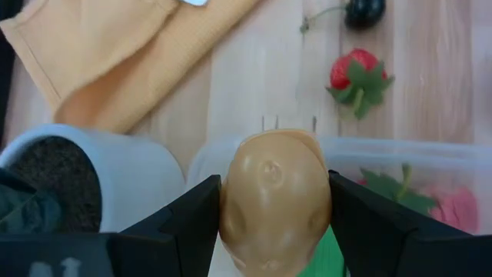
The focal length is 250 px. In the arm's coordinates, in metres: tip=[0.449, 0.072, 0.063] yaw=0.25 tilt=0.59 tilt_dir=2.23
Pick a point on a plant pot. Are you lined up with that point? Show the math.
Plant pot: pixel (84, 173)
Where the gripper would land: (271, 184)
Offset right in the image ≈ -0.098 m
Offset up in the image ≈ 0.007 m
Image right, in the arm's axes = (cos(yaw), sin(yaw)) = (cos(0.25), sin(0.25)) = (0.969, 0.247)
Image up, in the arm's axes = (-sin(yaw), cos(yaw)) = (-0.247, 0.969)
Move = offset right × image right + offset up × image up = -0.098 × (0.969, 0.247) + 0.007 × (-0.247, 0.969) = (-0.097, -0.017) m
Target = tip + move = (0.449, 0.072) + (-0.097, -0.017) = (0.352, 0.055) m
Distance to move = √((-0.097)² + (-0.017)²) = 0.098 m
Lined up (within 0.02 m)? 0.098 ≥ 0.02, so no
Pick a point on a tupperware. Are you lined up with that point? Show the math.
Tupperware: pixel (430, 165)
Where the gripper would land: (271, 184)
Offset right in the image ≈ 0.087 m
Offset up in the image ≈ 0.011 m
Image right, in the arm's axes = (cos(yaw), sin(yaw)) = (cos(0.25), sin(0.25)) = (0.969, 0.247)
Image up, in the arm's axes = (-sin(yaw), cos(yaw)) = (-0.247, 0.969)
Move = offset right × image right + offset up × image up = 0.087 × (0.969, 0.247) + 0.011 × (-0.247, 0.969) = (0.082, 0.032) m
Target = tip + move = (0.449, 0.072) + (0.082, 0.032) = (0.531, 0.104) m
Distance to move = √(0.082² + 0.032²) = 0.088 m
Lined up (within 0.02 m)? 0.088 ≥ 0.02, so no
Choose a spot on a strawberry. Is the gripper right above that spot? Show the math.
Strawberry: pixel (357, 78)
Where the gripper would land: (271, 184)
Offset right in the image ≈ 0.045 m
Offset up in the image ≈ 0.059 m
Image right, in the arm's axes = (cos(yaw), sin(yaw)) = (cos(0.25), sin(0.25)) = (0.969, 0.247)
Image up, in the arm's axes = (-sin(yaw), cos(yaw)) = (-0.247, 0.969)
Move = offset right × image right + offset up × image up = 0.045 × (0.969, 0.247) + 0.059 × (-0.247, 0.969) = (0.029, 0.068) m
Target = tip + move = (0.449, 0.072) + (0.029, 0.068) = (0.478, 0.140) m
Distance to move = √(0.029² + 0.068²) = 0.074 m
Lined up (within 0.02 m)? 0.074 ≥ 0.02, so no
